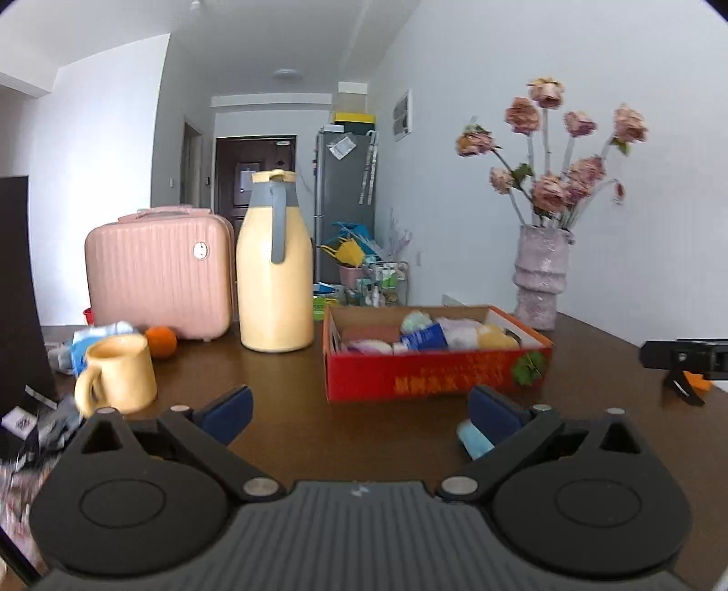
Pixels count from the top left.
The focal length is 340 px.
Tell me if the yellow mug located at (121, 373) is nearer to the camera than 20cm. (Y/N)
N.

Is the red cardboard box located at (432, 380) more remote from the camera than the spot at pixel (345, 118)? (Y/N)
N.

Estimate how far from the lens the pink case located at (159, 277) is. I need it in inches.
About 21.2in.

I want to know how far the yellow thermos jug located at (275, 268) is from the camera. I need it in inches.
About 21.4in.

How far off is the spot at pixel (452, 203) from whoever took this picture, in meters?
About 1.642m.

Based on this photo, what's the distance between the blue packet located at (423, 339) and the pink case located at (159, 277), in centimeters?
About 47.7cm.

